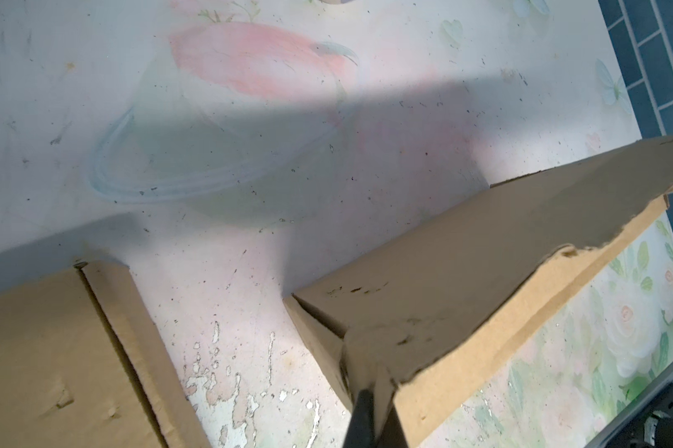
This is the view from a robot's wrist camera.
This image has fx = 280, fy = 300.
Measured against the claw, the box located at x=85, y=400 lies left.
